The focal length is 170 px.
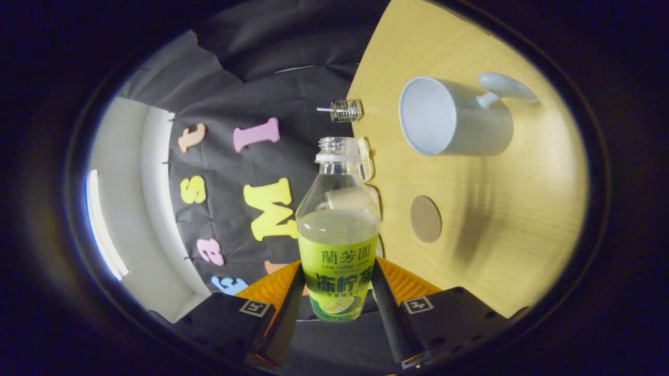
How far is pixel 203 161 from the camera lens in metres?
0.756

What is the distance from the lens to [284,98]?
0.756 meters

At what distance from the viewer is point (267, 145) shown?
2.570 ft

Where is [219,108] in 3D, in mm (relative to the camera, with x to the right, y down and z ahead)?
(-758, -598, 721)

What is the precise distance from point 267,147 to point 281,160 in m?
0.111

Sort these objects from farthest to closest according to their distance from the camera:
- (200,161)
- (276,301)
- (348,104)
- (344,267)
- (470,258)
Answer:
(200,161) > (348,104) > (470,258) > (344,267) > (276,301)

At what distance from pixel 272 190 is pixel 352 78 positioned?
2.779 feet

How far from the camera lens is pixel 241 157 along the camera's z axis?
774mm

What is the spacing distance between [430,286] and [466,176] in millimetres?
156

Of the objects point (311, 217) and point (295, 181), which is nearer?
point (311, 217)

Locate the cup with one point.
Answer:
(453, 118)

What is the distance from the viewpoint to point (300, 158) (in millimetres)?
804

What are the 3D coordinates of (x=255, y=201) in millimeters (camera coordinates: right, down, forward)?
(-444, 60, 812)

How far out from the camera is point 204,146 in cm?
74.4

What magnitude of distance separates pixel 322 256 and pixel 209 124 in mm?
1145

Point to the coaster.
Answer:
(426,219)

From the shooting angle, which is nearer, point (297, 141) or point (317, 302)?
point (317, 302)

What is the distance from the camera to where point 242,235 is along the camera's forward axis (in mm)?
822

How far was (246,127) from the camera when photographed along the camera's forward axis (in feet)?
2.501
